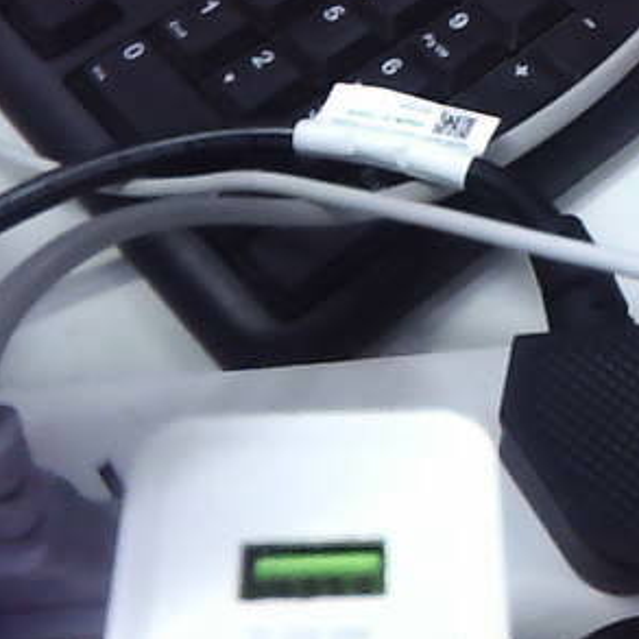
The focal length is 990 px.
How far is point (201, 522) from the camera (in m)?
0.08
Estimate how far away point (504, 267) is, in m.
0.20
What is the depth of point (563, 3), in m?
0.22
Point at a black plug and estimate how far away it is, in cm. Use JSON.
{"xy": [616, 408], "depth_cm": 13.9}
